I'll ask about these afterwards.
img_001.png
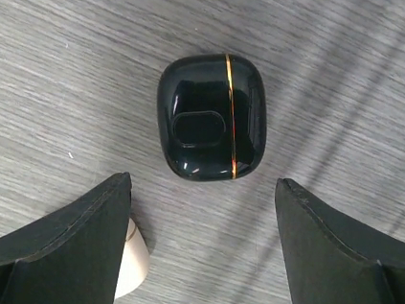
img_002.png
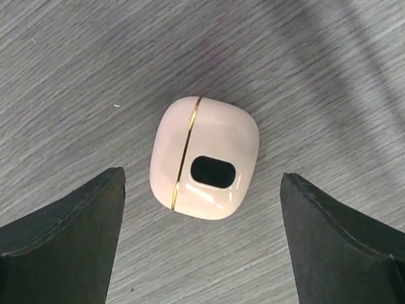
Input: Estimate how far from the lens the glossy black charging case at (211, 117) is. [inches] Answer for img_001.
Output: The glossy black charging case at (211, 117) sits about 5.7 inches away.
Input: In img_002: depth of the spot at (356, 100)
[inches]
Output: It's roughly 6.3 inches from the lens.
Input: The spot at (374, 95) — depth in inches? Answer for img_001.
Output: About 6.6 inches from the camera.
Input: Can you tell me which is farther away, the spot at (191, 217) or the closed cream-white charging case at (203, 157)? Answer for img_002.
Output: The farther one is the spot at (191, 217).
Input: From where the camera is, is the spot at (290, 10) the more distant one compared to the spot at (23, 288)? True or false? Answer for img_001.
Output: True
